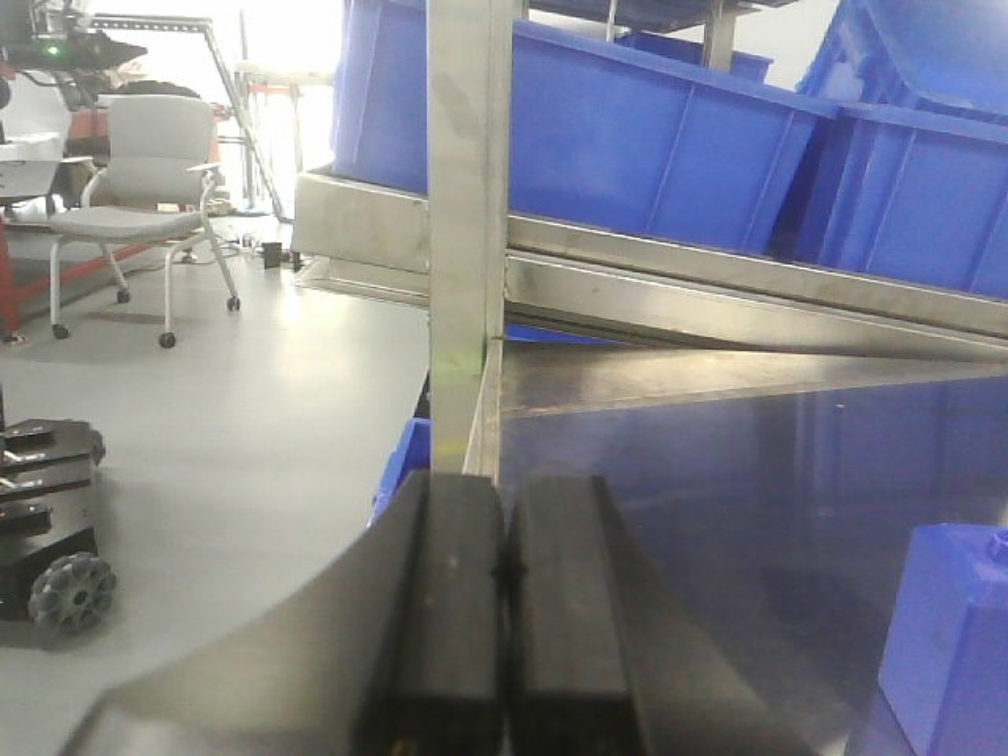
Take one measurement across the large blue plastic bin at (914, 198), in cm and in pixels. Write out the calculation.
Actual size ≈ 14.5 cm
Edges: (901, 278), (930, 113)
Size in the image = √((930 − 901)² + (278 − 113)²) = 168 px
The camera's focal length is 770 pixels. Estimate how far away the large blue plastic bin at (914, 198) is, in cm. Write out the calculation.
Distance from the camera = focal length × actual size ÷ size in the image = 770 × 14.5 ÷ 168 = 66.5 cm
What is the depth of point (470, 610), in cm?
8.6
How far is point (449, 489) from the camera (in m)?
0.110
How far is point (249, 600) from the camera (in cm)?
152.0
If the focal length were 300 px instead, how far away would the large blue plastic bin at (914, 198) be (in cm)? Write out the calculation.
Distance from the camera = focal length × actual size ÷ size in the image = 300 × 14.5 ÷ 168 = 25.9 cm
